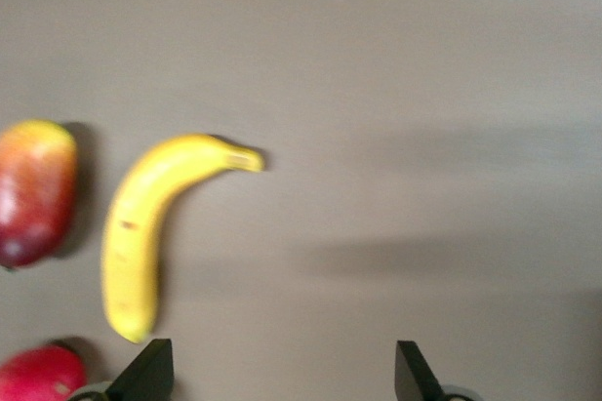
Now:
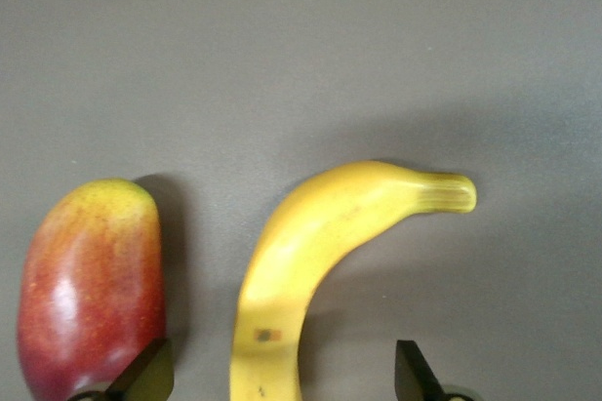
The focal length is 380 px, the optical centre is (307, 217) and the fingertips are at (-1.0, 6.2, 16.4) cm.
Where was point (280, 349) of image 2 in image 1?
[137, 235]
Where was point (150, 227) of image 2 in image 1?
[68, 154]
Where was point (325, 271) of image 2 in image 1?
[170, 194]
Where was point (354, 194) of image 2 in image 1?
[188, 153]
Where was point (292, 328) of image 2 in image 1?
[145, 224]
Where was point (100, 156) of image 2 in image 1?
[40, 102]
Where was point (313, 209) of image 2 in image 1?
[163, 158]
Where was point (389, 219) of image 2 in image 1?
[209, 169]
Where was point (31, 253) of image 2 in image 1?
out of view
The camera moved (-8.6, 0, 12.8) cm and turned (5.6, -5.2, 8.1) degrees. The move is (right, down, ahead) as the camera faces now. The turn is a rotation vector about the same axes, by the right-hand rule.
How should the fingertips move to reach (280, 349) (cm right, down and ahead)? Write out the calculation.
Match in image 1: (137, 235)
Lens distortion: small
Without the rotation = (137, 235) rotated by (-5.6, 5.2, -8.1) degrees = (182, 292)
Shift in x = 182 - 280 = -98 px
Pixels from centre = 182 - 307 = -125 px
Depth = (focal length * move right - pixels from centre * move ahead) / shift = (380 * (-8.6) - (-125) * 12.8) / (-98) = (-3268 - (-1600)) / (-98) = -1668 / (-98) = 17.0 cm
Right of the camera = (x - centre x) * depth / focal length = (280 - 307) * 17.0 / 380 = -1.2 cm
Down from the camera = (y - centre y) * depth / focal length = (349 - 217) * 17.0 / 380 = 5.9 cm
Offset = (right, down, depth) - fingertips = (-1.2, 5.9, 17.0) - (-1.0, 6.2, 16.4) = (-0.2, -0.3, 0.6) cm
Would closing now pinch that exact spot? maybe
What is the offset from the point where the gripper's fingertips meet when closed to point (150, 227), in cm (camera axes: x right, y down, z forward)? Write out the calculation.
Match in image 1: (68, 154)
Lens distortion: small, but there's too little parallax to triangulate reliably
Estimated depth ~ 17.7 cm
Right of the camera = (x - centre x) * depth / focal length = (150 - 307) * 17.7 / 380 = -7.3 cm
Down from the camera = (y - centre y) * depth / focal length = (227 - 217) * 17.7 / 380 = 0.5 cm
Offset = (right, down, depth) - fingertips = (-7.3, 0.5, 17.7) - (-1.0, 6.2, 16.4) = (-6.3, -5.7, 1.3) cm
Would closing now pinch that exact spot? no
